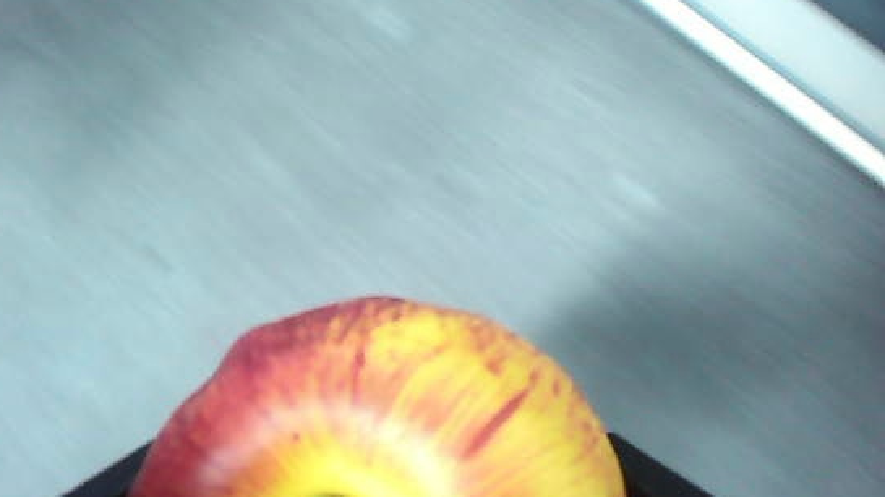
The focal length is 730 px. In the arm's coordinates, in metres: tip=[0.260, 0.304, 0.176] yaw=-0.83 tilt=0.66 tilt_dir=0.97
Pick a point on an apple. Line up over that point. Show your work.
Apple: pixel (380, 494)
Spot straight below the gripper: (385, 461)
Gap right in the picture ≈ 0.005 m
Gap up in the picture ≈ -0.005 m
Picture right, in the arm's axes = (cos(yaw), sin(yaw)) = (cos(-0.83), sin(-0.83)) = (0.675, -0.738)
Picture up, in the arm's axes = (-sin(yaw), cos(yaw)) = (0.738, 0.675)
Move = gap right × picture right + gap up × picture up = 0.005 × (0.675, -0.738) + (-0.005) × (0.738, 0.675) = (0.000, -0.007) m
New position = tip + move = (0.260, 0.304) + (0.000, -0.007) = (0.260, 0.297) m
Distance to move = √(0.000² + (-0.007)²) = 0.007 m
Already lined up (within 0.02 m)? 0.007 < 0.02, so yes
